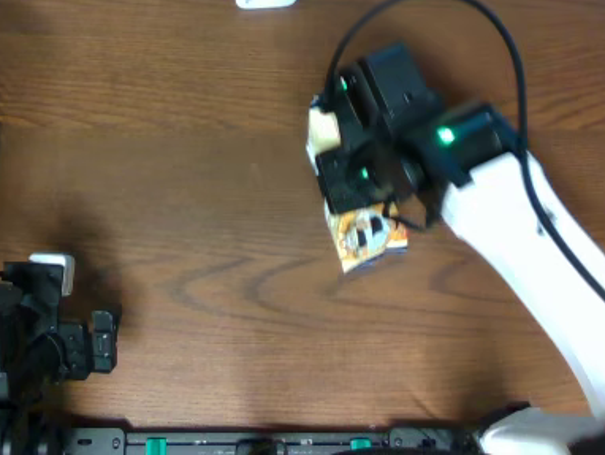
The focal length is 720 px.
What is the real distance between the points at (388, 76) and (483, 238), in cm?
15.2
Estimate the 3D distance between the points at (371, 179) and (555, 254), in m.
0.210
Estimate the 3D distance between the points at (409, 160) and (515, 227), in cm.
8.9
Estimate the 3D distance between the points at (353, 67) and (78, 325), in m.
0.370
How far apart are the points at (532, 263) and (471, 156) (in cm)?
8.6
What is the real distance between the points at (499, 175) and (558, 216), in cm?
4.6
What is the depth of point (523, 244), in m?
0.471
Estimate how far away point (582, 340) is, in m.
0.442
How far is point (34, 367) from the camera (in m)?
0.683
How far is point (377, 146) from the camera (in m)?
0.633
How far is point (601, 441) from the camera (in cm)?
42.8
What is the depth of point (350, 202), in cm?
69.2
